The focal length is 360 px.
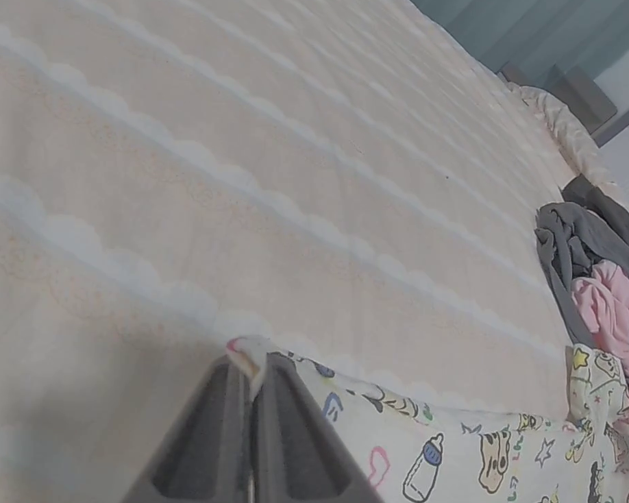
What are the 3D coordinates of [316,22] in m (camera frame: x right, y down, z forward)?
(0.011, -0.270, 0.373)

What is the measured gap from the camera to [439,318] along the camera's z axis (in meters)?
0.249

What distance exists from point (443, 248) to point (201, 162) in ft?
0.674

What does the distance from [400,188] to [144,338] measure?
0.758 feet

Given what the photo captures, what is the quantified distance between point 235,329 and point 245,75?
18.8cm

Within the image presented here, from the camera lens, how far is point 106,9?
0.185 m

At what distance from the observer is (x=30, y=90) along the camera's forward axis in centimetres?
13.2

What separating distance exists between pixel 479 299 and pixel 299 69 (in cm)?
25.1

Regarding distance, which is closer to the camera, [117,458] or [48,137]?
[117,458]

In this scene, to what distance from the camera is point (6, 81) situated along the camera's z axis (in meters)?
0.124

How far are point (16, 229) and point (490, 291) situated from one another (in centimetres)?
34.2

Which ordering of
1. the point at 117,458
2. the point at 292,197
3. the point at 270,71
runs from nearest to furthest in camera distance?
1. the point at 117,458
2. the point at 292,197
3. the point at 270,71

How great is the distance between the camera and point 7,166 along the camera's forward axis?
11.5cm

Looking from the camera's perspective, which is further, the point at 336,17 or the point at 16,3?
the point at 336,17

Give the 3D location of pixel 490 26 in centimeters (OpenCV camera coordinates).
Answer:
(72.6, -82.6, 116.1)

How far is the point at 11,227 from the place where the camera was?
0.359 feet

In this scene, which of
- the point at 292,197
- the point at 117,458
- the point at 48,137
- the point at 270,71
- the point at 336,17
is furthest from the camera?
the point at 336,17

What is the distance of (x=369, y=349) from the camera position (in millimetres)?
199

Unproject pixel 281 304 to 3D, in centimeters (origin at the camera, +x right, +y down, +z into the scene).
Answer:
(-1.6, 2.6, 17.7)

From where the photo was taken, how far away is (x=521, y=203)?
0.485 meters

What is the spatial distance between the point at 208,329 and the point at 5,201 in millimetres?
101

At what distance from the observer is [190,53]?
0.708 ft
